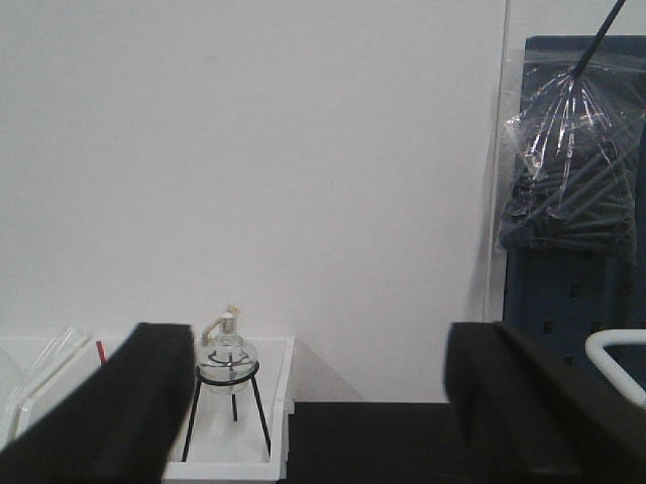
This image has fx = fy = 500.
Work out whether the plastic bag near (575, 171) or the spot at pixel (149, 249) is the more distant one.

spot at pixel (149, 249)

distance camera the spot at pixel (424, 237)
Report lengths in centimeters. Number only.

74.7

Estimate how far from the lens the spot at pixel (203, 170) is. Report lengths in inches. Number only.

28.6

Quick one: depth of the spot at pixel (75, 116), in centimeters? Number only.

70.8

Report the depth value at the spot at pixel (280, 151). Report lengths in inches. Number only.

28.3

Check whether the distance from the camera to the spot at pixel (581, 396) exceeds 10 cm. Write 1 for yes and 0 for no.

0

